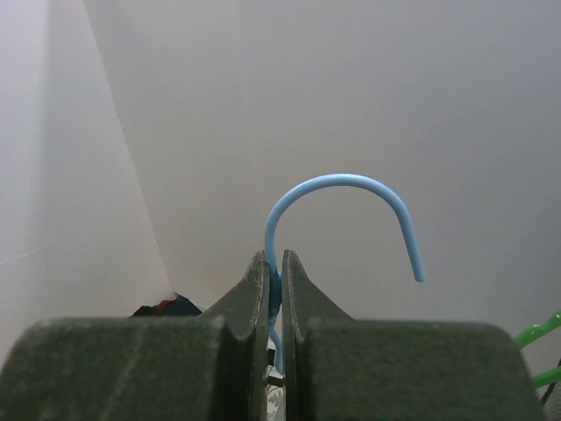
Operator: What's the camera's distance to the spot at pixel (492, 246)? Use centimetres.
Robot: 53.4 cm
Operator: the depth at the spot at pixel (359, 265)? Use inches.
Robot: 26.7 in
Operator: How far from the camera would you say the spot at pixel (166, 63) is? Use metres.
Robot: 0.711 m
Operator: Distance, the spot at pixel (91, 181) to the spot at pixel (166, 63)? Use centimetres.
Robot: 33.5 cm
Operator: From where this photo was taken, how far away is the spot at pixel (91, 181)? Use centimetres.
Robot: 81.7 cm
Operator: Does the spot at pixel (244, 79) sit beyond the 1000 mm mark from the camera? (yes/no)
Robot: No
